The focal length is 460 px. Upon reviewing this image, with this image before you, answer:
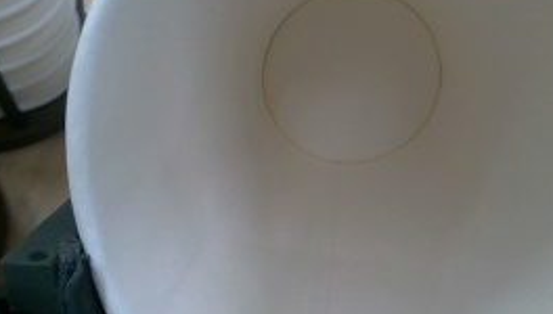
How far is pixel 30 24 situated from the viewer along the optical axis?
0.185 meters

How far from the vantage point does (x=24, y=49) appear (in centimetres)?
18.9

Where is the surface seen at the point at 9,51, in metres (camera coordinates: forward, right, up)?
(0.185, -0.107, 0.042)

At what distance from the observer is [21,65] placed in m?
0.195

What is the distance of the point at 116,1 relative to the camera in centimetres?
5.6

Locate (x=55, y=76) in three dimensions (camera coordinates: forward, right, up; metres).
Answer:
(0.215, -0.103, 0.037)

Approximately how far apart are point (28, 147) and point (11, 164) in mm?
11

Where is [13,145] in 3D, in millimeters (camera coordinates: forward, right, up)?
(215, -124, 5)

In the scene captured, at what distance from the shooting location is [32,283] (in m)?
0.056

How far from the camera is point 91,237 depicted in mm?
62

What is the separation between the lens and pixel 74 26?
21.8 centimetres

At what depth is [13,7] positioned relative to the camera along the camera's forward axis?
173 mm

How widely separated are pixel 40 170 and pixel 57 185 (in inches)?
0.44

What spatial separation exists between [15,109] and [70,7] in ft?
0.172

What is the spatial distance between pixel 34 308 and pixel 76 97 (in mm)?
28

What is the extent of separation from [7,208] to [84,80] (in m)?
0.181

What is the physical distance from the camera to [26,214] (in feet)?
0.676
